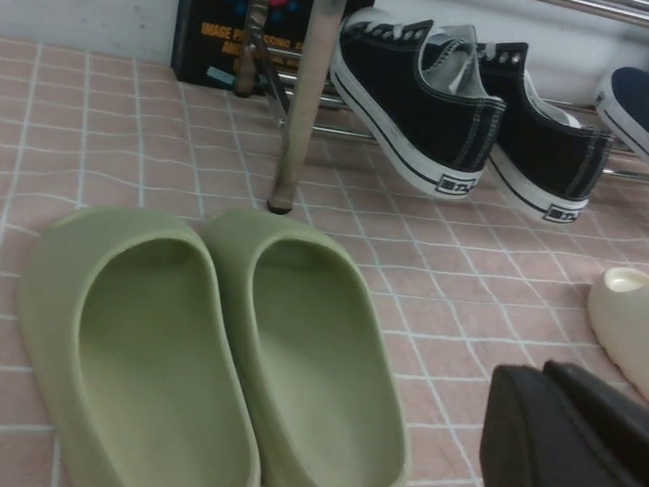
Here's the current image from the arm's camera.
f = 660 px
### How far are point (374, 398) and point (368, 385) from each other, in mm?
10 mm

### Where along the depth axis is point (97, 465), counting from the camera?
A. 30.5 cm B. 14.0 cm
A

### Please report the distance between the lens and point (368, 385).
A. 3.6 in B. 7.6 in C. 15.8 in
C

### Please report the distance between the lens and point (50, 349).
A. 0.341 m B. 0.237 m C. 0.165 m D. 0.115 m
A

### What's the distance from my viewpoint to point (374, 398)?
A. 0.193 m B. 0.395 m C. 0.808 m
B

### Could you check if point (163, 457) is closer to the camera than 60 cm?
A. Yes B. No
A

